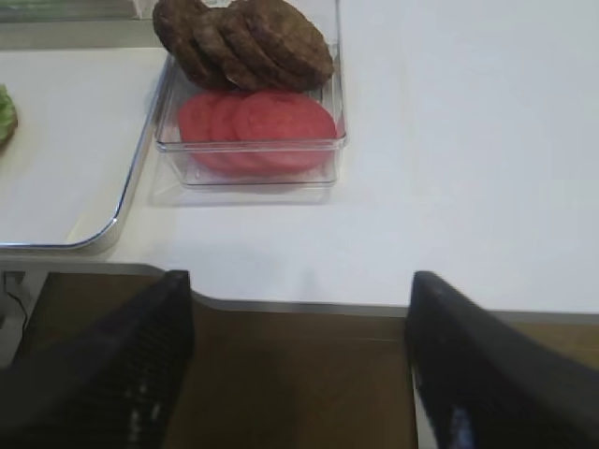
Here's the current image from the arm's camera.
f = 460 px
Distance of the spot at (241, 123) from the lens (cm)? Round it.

Estimated at 34 centimetres.

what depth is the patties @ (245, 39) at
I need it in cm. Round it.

It's about 35 centimetres away.

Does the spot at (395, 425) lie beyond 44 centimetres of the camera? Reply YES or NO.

YES

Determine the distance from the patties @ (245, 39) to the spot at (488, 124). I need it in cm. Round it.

Roughly 20 centimetres.

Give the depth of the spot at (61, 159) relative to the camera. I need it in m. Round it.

I'd estimate 0.37 metres.

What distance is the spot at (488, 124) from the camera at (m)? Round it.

0.37 metres or so.

